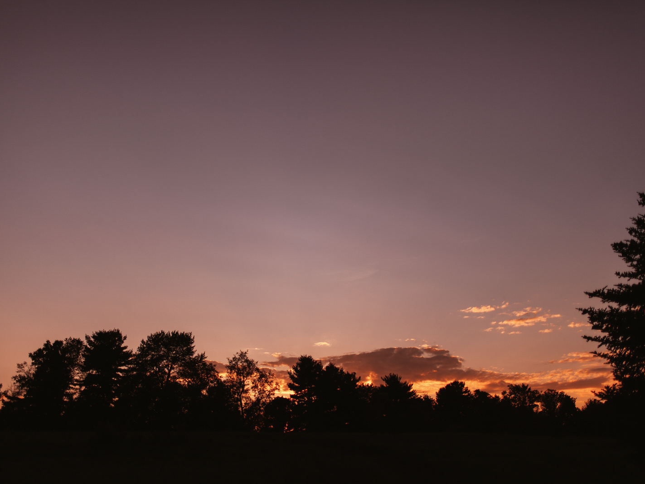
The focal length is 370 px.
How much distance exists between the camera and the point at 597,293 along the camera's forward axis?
2421cm

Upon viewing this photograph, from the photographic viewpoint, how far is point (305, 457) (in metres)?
26.8

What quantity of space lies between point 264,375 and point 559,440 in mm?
40655

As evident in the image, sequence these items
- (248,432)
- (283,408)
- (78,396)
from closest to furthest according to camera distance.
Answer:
(248,432)
(78,396)
(283,408)

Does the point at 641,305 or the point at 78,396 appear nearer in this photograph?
the point at 641,305

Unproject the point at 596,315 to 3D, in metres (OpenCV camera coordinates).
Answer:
(16.57, 4.50, 23.43)

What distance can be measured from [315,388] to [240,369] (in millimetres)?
13032

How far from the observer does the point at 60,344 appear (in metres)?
58.2

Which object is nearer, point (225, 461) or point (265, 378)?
point (225, 461)

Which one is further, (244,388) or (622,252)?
(244,388)

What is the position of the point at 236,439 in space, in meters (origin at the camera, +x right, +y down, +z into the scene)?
(-7.23, 16.39, 30.78)

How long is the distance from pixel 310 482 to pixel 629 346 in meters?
19.8

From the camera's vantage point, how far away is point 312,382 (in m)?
63.8

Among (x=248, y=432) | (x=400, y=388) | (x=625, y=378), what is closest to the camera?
(x=625, y=378)

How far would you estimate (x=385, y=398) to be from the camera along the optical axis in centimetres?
7360

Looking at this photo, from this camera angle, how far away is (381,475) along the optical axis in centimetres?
2353

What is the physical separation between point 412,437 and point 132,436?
84.5 feet

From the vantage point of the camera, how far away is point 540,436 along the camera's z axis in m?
43.5

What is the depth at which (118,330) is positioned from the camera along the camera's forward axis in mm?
57248

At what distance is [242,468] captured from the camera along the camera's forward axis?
74.0ft

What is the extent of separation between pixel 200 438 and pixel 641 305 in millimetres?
31314

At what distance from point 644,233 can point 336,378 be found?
49.7 meters

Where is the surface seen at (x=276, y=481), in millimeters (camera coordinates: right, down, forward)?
(-2621, 13272, 20634)
